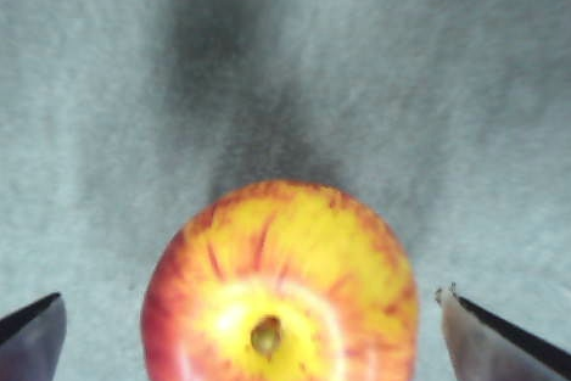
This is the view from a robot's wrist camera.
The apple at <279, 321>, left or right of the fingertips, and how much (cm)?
right 0.4 cm
